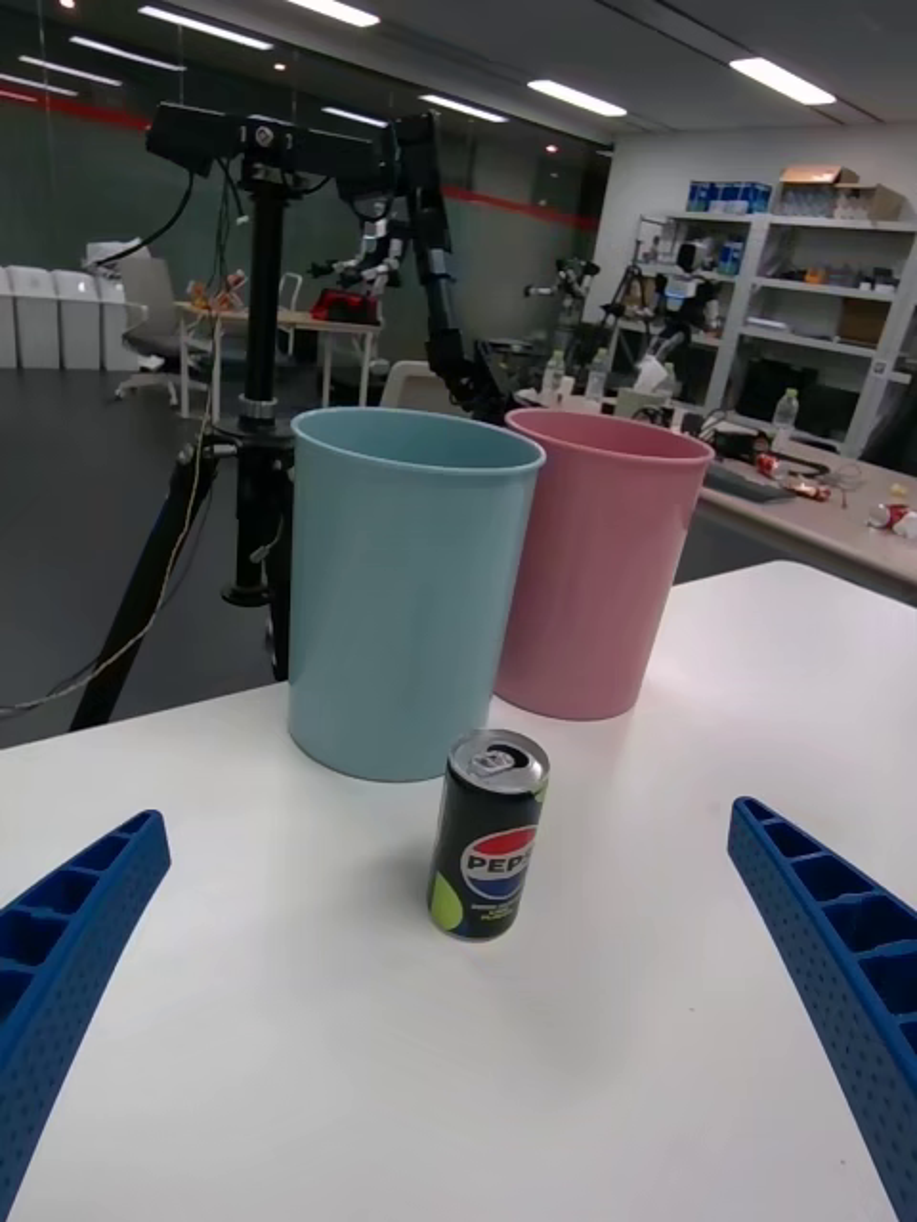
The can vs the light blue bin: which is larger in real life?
The light blue bin
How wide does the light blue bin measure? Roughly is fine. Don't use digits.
One hundred forty-five millimetres
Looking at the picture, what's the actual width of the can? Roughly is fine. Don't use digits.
Fifty millimetres
